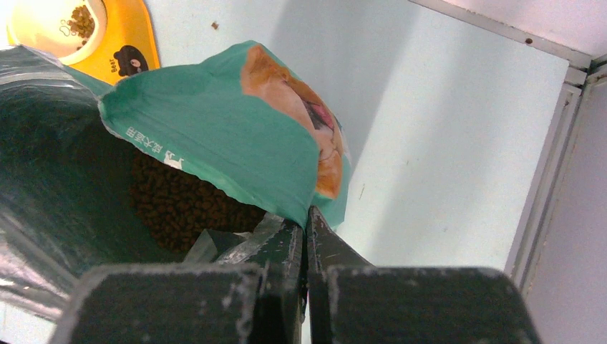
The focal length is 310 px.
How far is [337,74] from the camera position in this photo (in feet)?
1.588

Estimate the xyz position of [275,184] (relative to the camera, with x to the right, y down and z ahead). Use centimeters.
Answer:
(-1.2, 0.5, 12.2)

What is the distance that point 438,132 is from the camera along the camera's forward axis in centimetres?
48.1

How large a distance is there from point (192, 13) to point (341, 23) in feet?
0.779

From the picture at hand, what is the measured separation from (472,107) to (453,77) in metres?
0.057

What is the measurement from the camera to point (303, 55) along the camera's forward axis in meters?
0.485

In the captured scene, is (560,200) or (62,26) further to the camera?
(560,200)

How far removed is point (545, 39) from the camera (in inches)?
19.88

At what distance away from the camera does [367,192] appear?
0.472m

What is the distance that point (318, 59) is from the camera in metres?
0.485

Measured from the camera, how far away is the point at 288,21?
1.602ft

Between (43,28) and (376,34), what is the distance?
1.639 feet

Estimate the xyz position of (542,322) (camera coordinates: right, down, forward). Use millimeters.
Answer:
(364, 230, 468)

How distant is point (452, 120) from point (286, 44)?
288 millimetres

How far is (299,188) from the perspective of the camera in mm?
125

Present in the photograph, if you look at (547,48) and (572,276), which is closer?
(572,276)

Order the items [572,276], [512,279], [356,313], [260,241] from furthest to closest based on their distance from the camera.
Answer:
[512,279] > [572,276] > [260,241] > [356,313]
